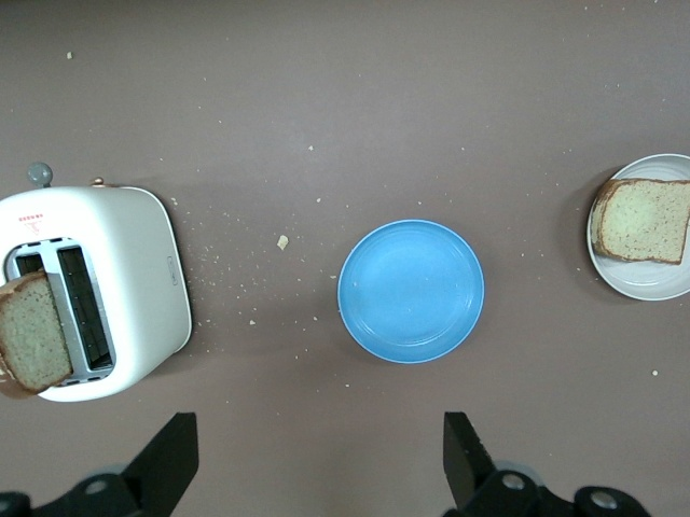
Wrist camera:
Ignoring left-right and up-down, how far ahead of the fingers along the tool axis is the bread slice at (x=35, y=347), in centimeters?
approx. 21.8 cm
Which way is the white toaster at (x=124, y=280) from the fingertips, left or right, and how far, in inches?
left: 8.6 in
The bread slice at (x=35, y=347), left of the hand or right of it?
left
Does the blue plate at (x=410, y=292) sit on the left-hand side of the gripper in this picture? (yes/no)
no
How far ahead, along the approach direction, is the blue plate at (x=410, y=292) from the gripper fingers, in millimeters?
approx. 418 mm
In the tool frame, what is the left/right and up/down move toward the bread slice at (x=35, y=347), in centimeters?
left: 28.2 cm, then down: 3.6 cm
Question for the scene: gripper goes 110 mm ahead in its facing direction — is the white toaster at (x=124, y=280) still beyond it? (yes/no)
yes
